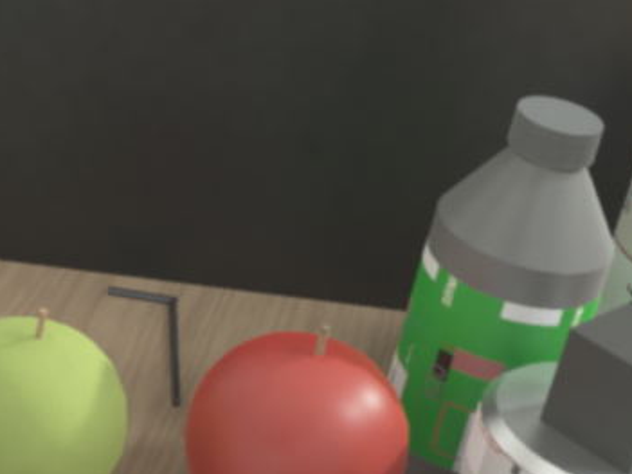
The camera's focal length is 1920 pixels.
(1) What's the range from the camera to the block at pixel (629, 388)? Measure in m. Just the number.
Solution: 0.61
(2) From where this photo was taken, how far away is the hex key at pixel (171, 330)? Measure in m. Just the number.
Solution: 0.76
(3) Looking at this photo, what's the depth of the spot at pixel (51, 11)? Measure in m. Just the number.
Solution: 0.74
